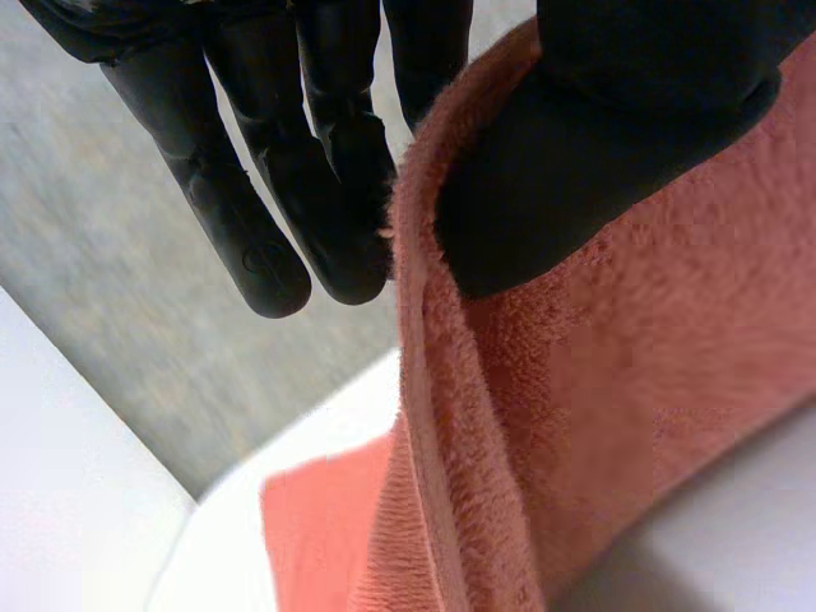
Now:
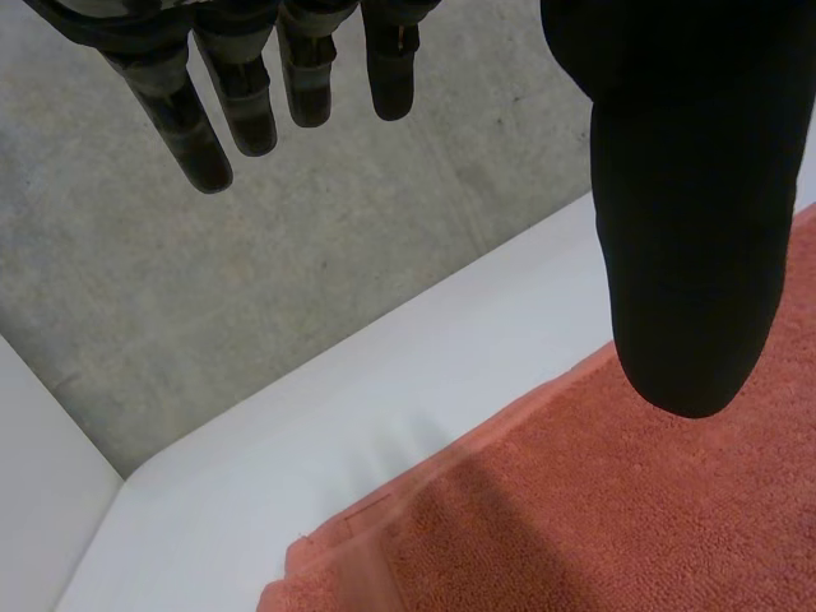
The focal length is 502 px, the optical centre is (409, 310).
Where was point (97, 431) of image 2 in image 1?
[168, 455]
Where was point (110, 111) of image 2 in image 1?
[154, 143]
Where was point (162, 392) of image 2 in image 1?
[226, 411]
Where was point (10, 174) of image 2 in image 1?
[71, 213]
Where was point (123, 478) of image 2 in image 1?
[194, 500]
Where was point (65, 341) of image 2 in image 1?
[132, 368]
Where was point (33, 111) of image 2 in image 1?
[87, 152]
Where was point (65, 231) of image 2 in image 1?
[123, 262]
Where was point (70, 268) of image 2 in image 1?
[131, 297]
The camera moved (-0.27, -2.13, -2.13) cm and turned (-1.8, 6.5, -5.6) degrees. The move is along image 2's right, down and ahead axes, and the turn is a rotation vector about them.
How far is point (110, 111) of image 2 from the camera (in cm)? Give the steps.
In image 1: (154, 143)
Lens distortion: small
Corrected for the turn = (154, 143) rotated by (1.8, -6.5, 5.6) degrees = (94, 84)
Disparity in y = 84 - 111 = -27 px
Pixels from centre = 84 - 310 = -226 px
Depth = (focal length × move down - pixels from centre × move ahead) / disparity = (502 × (-2.13) - (-226) × (-2.13)) / (-27) = (-1069.26 - 481.38) / (-27) = -1550.64 / (-27) = 57.4 cm
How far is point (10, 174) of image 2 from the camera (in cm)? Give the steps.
In image 1: (71, 213)
Lens distortion: small
Corrected for the turn = (71, 213) rotated by (1.8, -6.5, 5.6) degrees = (-9, 148)
Disparity in y = 148 - 174 = -26 px
Pixels from centre = 148 - 310 = -162 px
Depth = (focal length × move down - pixels from centre × move ahead) / disparity = (502 × (-2.13) - (-162) × (-2.13)) / (-26) = (-1069.26 - 345.06) / (-26) = -1414.32 / (-26) = 54.4 cm
